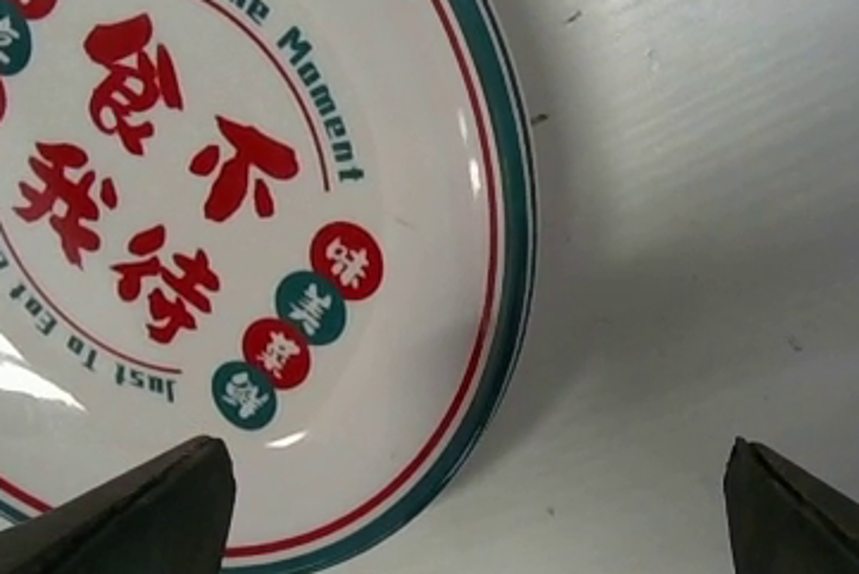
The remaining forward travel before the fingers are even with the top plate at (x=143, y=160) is 0.094m.
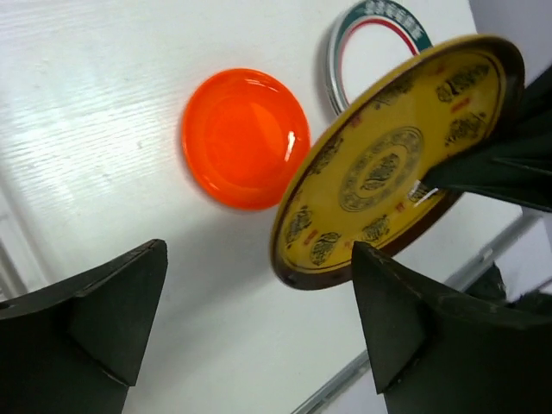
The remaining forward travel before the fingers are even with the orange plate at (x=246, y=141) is 0.211m.
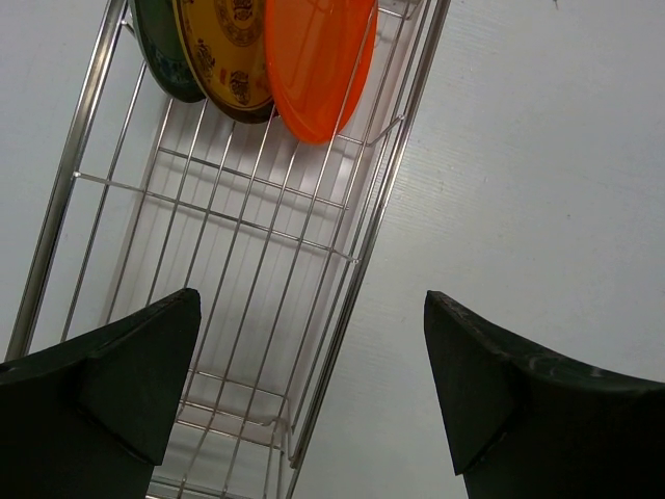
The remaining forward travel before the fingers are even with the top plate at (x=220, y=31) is 0.190m.
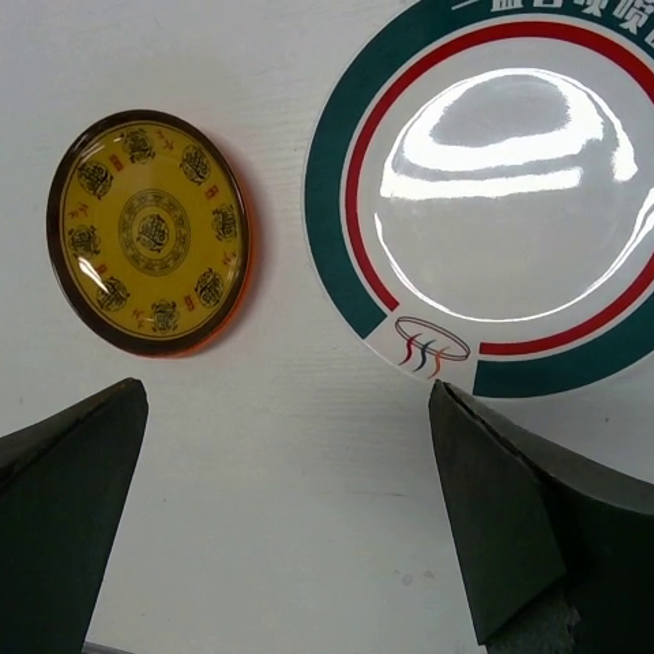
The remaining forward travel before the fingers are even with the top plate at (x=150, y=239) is 0.183m.
